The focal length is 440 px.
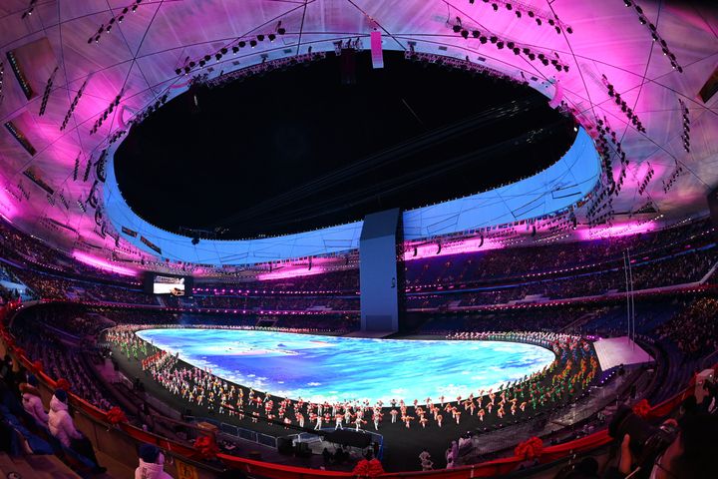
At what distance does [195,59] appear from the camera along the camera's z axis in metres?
14.3

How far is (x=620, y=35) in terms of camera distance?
1107 centimetres

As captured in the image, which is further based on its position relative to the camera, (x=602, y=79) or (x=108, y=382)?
(x=108, y=382)

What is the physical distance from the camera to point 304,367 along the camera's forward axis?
23234mm

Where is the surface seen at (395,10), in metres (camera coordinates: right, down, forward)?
(1.03, -6.49, 12.35)

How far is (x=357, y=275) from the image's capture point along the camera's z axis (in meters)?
52.0

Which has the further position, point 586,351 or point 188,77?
point 586,351

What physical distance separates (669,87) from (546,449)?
13048 mm

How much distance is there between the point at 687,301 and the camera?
81.4ft

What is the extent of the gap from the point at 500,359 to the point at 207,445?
21.9 m

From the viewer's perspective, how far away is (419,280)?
4778cm

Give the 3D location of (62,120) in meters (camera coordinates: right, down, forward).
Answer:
(-11.04, -4.44, 16.20)

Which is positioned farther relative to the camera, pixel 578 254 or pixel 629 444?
pixel 578 254

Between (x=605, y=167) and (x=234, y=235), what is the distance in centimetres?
4037

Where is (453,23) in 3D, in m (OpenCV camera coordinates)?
(2.71, -6.22, 12.54)

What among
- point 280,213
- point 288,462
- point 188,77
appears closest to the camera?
point 288,462

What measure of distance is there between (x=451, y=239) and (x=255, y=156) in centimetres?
2257

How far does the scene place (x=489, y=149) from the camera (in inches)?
1037

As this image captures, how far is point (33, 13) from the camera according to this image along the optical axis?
10.5 meters

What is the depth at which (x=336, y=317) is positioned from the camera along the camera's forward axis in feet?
160

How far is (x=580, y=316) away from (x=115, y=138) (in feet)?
105

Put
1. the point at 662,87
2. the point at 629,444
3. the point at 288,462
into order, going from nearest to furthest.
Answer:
the point at 629,444 < the point at 288,462 < the point at 662,87

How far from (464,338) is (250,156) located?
68.2ft
